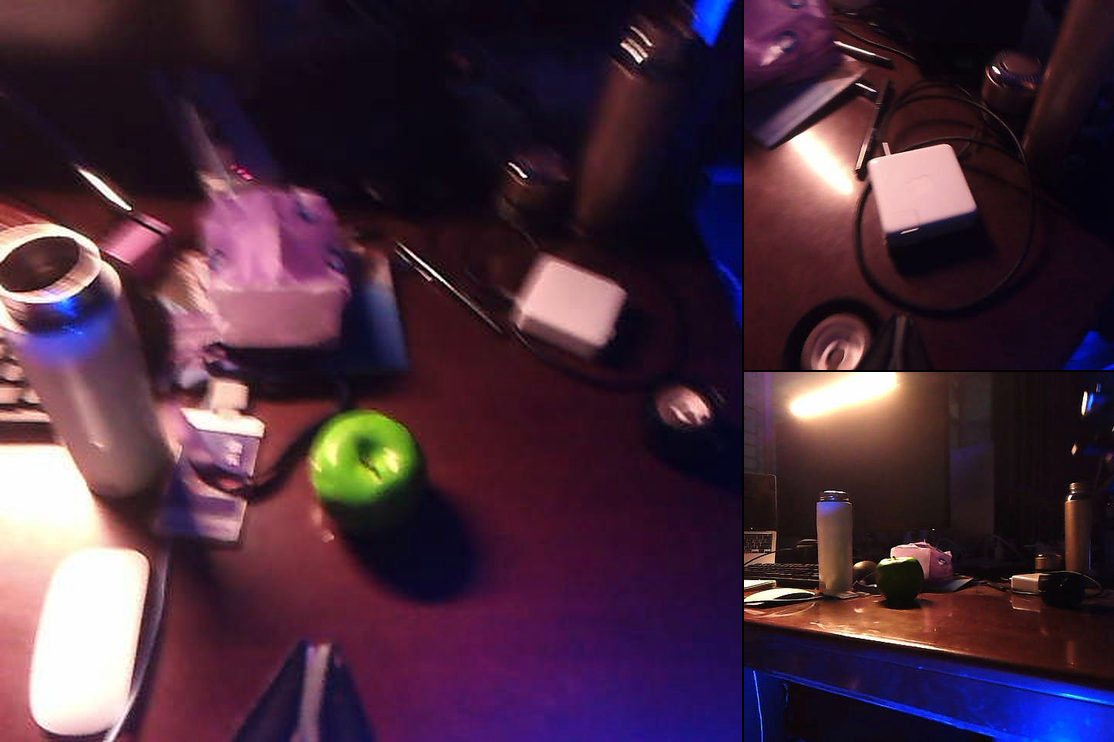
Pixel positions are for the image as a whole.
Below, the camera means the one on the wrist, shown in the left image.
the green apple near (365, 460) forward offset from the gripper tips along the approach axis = 32.0 cm
